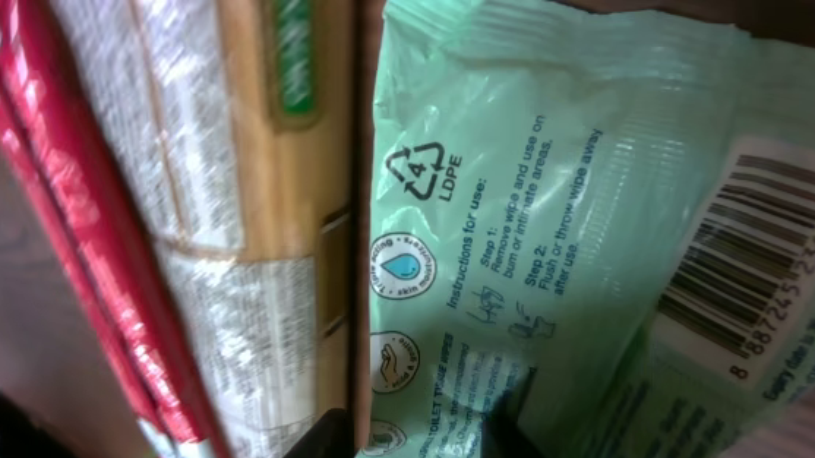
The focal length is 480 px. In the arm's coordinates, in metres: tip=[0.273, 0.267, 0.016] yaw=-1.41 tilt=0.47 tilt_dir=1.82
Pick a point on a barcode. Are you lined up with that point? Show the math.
Barcode: at (793, 192)
Where the gripper would land: (426, 424)
Gap right in the image ≈ 0.048 m
Gap up in the image ≈ 0.053 m
Image right, in the arm's axes = (cos(yaw), sin(yaw)) = (cos(-1.41), sin(-1.41)) = (0.160, -0.987)
Image up, in the arm's axes = (-sin(yaw), cos(yaw)) = (0.987, 0.160)
Move = gap right * image right + gap up * image up = 0.048 * (0.160, -0.987) + 0.053 * (0.987, 0.160) = (0.060, -0.039) m
Target = tip + move = (0.273, 0.267) + (0.060, -0.039) = (0.333, 0.228) m
Distance to move = sqrt(0.060^2 + (-0.039)^2) = 0.072 m
Lined up (within 0.02 m)? 0.072 >= 0.02, so no
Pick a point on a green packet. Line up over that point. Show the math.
Green packet: at (631, 256)
Where the gripper would land: (426, 424)
Gap right in the image ≈ 0.030 m
Gap up in the image ≈ 0.040 m
Image right, in the arm's axes = (cos(yaw), sin(yaw)) = (cos(-1.41), sin(-1.41)) = (0.160, -0.987)
Image up, in the arm's axes = (-sin(yaw), cos(yaw)) = (0.987, 0.160)
Move = gap right * image right + gap up * image up = 0.030 * (0.160, -0.987) + 0.040 * (0.987, 0.160) = (0.044, -0.023) m
Target = tip + move = (0.273, 0.267) + (0.044, -0.023) = (0.317, 0.244) m
Distance to move = sqrt(0.044^2 + (-0.023)^2) = 0.050 m
Lined up before the move (within 0.02 m)? 0.050 >= 0.02, so no
